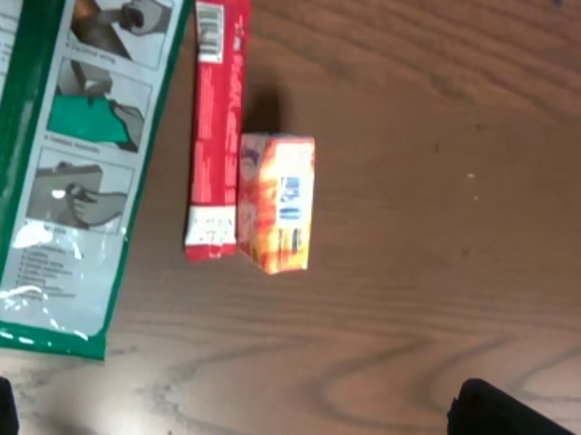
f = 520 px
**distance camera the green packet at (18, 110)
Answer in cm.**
Approximately 25.0 centimetres.

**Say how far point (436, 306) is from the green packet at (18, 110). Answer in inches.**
Approximately 12.5 inches.

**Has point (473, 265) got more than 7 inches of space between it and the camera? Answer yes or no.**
Yes.

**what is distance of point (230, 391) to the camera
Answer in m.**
Approximately 0.350 metres.

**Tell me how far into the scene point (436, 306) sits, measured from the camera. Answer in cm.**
Approximately 40.6 centimetres.

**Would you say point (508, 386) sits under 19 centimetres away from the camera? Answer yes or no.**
No.

